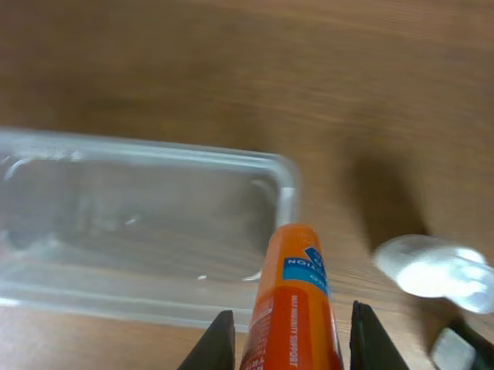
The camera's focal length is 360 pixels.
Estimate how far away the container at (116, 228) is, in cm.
37.4
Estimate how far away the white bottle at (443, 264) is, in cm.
25.9
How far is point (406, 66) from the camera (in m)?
0.359
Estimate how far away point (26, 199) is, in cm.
37.6
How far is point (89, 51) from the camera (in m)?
0.374
